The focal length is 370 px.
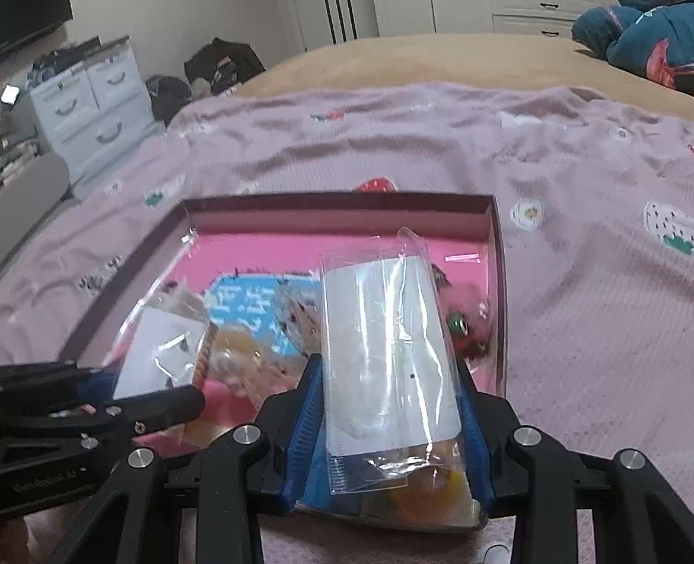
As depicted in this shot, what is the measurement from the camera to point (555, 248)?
0.23 m

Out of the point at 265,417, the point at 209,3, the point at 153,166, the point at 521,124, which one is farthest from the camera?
the point at 209,3

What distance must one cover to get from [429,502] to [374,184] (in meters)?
0.29

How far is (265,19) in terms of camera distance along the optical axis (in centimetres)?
243.2

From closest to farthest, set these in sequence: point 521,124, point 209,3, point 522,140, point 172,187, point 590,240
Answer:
point 590,240 → point 522,140 → point 521,124 → point 172,187 → point 209,3

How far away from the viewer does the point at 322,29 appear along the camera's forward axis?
2704mm

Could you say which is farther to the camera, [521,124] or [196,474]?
[521,124]

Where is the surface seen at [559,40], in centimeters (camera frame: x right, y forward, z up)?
(82.0, 102.9, 97.4)

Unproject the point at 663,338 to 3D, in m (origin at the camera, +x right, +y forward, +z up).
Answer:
(0.197, 0.162, -0.038)

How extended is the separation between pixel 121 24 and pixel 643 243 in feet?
7.49

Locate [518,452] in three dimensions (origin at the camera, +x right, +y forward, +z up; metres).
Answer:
(0.037, 0.068, -0.038)

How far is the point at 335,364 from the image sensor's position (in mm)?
113

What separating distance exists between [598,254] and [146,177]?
0.60 m

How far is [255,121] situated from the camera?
57.4 centimetres

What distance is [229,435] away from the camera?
7.9 cm

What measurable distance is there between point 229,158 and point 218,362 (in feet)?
1.19

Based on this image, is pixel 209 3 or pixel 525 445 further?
pixel 209 3

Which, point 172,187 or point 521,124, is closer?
point 521,124

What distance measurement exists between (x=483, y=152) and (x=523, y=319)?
0.20 metres

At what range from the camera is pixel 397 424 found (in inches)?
3.71

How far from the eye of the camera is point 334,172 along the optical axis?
1.242ft

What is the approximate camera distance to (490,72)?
0.68m

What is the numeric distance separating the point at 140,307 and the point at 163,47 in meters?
2.15
